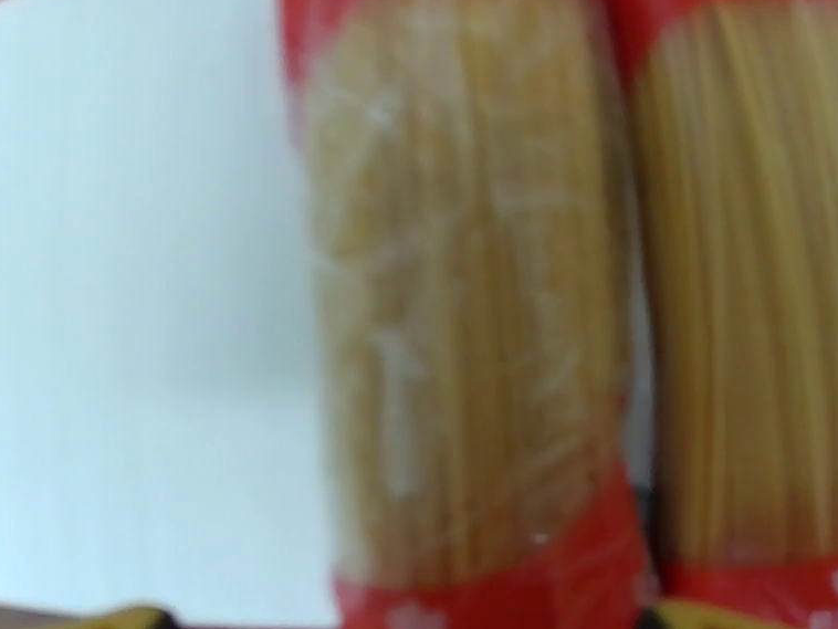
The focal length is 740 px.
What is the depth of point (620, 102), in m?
0.14
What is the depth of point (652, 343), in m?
0.14
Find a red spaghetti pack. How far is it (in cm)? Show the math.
Location: (450, 75)
Opposite edges: (320, 325), (625, 295)
Span in the image = √((625 − 320)² + (325 − 295)²) = 306 px
Physical span ≈ 5.6 cm
Depth = focal length × physical span / span in the image = 740 × 5.6 / 306 = 13.5 cm
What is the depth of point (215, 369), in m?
0.17
